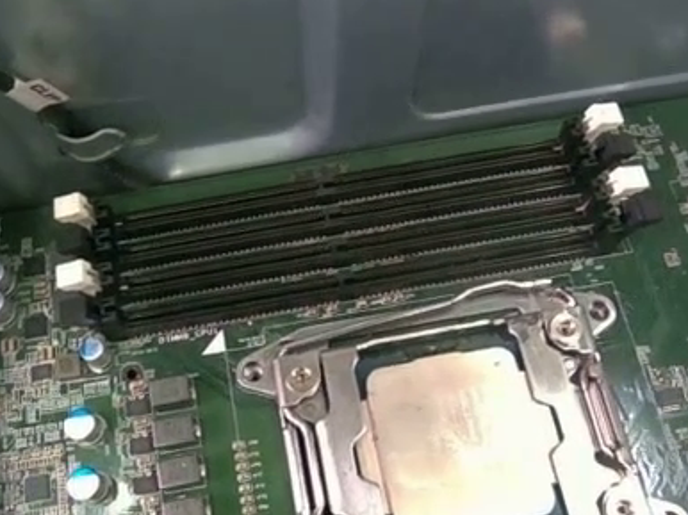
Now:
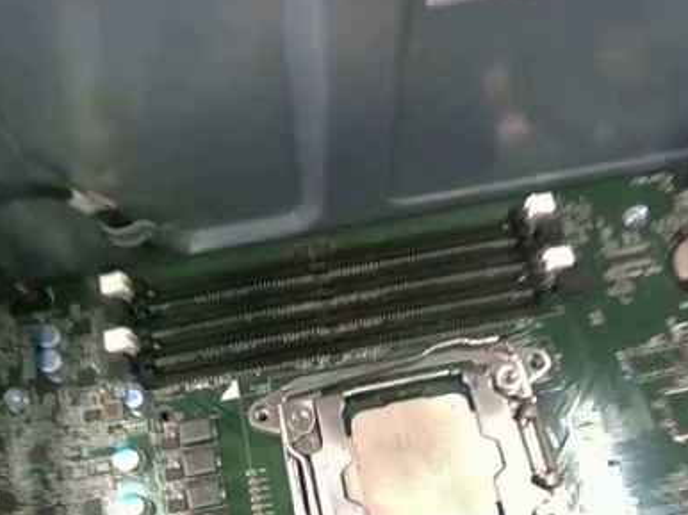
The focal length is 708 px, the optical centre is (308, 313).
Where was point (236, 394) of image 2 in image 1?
[221, 348]
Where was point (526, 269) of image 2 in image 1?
[586, 197]
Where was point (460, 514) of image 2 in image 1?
[506, 499]
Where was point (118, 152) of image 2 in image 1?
[68, 18]
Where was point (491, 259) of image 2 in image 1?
[541, 186]
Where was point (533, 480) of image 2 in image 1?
[598, 457]
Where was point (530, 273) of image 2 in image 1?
[591, 200]
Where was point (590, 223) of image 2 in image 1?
[661, 147]
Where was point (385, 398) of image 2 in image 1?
[410, 352]
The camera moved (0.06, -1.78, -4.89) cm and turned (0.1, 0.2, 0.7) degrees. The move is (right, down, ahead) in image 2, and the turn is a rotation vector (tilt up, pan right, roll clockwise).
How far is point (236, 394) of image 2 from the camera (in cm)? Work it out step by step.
Match in image 1: (221, 348)
Lens distortion: small
Without the rotation = (221, 348) rotated by (-0.1, -0.2, -0.7) degrees = (219, 350)
Parallax in y = 350 - 394 = -44 px
Pixels from centre = 350 - 313 = 37 px
Depth = (focal length * move down - pixels from centre * move ahead) / parallax = (708 * (-1.78) - 37 * (-4.89)) / (-44) = (-1260.24 - (-180.93)) / (-44) = -1079.31 / (-44) = 24.5 cm
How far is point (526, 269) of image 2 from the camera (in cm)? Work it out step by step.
Match in image 1: (586, 197)
Lens distortion: small
Without the rotation = (586, 197) rotated by (-0.1, -0.2, -0.7) degrees = (582, 195)
Parallax in y = 195 - 269 = -74 px
Pixels from centre = 195 - 313 = -118 px
Depth = (focal length * move down - pixels from centre * move ahead) / parallax = (708 * (-1.78) - (-118) * (-4.89)) / (-74) = (-1260.24 - 577.02) / (-74) = -1837.26 / (-74) = 24.8 cm
